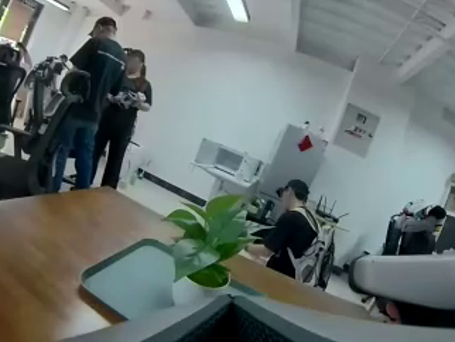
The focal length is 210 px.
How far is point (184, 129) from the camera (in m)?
3.314
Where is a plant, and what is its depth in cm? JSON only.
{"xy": [216, 235], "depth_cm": 34.0}
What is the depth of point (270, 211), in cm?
215.9
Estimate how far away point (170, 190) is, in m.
3.418
